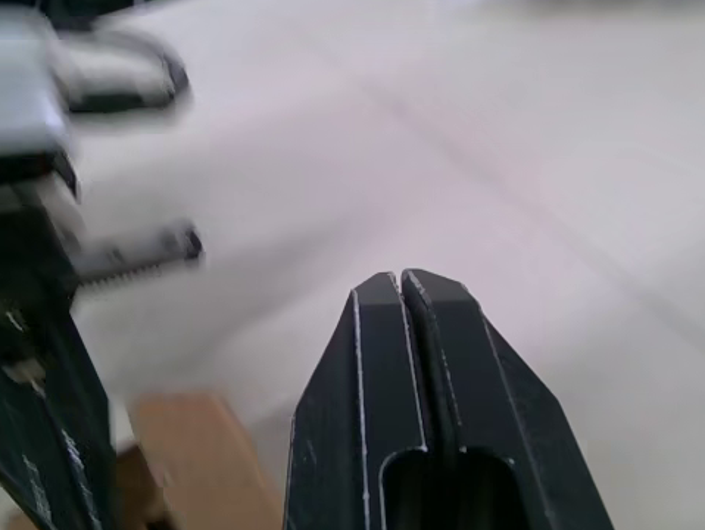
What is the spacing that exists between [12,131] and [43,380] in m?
0.068

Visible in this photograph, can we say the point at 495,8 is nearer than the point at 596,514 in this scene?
No

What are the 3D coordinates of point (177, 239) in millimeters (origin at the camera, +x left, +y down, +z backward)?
(57, -8, -189)

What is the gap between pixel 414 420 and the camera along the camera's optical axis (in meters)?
0.063

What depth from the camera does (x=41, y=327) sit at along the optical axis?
161mm

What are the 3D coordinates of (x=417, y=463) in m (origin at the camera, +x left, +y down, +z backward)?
(-0.007, 0.021, -0.061)

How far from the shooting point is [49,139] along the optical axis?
0.414 feet

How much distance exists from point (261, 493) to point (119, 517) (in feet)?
0.133

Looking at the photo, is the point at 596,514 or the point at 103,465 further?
the point at 103,465

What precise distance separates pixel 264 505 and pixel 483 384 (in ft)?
0.258

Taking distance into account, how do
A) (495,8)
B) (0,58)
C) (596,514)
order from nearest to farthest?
1. (596,514)
2. (0,58)
3. (495,8)

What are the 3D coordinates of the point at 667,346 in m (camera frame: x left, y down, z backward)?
(-0.127, 0.033, -0.233)

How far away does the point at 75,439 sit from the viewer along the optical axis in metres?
0.146

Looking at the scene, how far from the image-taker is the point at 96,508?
0.135 metres

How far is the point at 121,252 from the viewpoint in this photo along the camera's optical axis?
175mm

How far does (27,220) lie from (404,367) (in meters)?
0.132

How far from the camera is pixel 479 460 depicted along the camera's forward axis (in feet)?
0.198

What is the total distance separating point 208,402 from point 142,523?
0.033 meters

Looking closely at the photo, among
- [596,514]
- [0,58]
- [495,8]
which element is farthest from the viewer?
[495,8]

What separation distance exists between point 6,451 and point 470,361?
0.410 feet

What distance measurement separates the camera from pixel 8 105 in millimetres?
123

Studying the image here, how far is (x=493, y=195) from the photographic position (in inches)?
12.42
